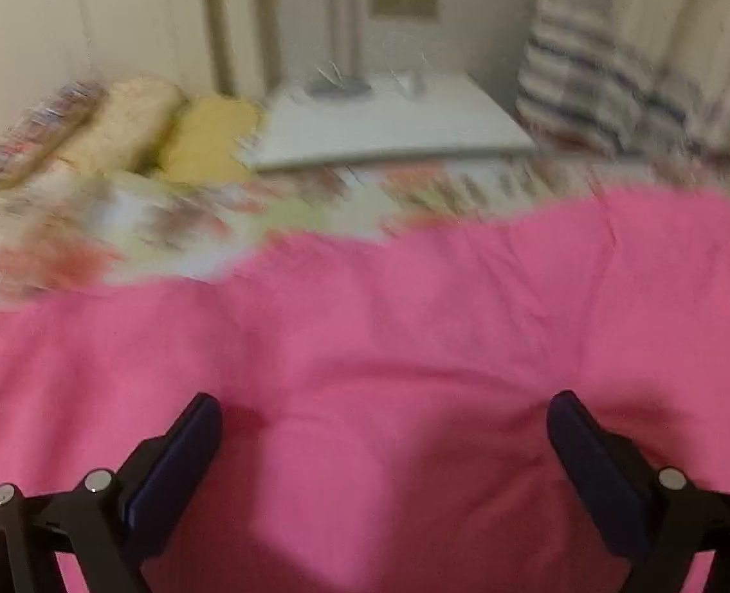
Q: Kindly provide the distance between point column 110, row 77 and point column 171, row 191. (Unit: inches) No need to be exact. Answer in a sentence.
A: Measured in 3D, the distance from point column 110, row 77 to point column 171, row 191 is 31 in.
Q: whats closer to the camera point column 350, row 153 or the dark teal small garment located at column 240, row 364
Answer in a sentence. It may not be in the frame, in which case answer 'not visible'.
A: not visible
Q: Is a floral bed visible? Return a boolean.
A: True
Q: Is point column 294, row 65 less than 20 in from the camera? Return a boolean.
A: False
